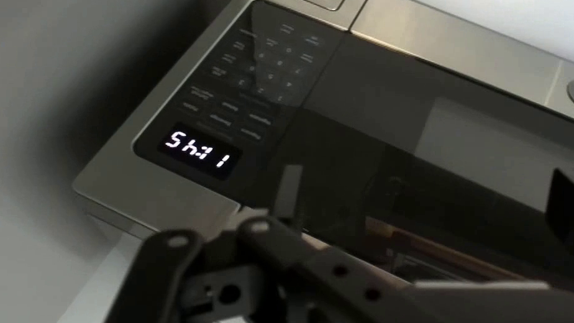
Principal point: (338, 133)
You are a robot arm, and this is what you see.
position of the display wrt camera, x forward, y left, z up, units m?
(0.302, 0.091, -0.012)
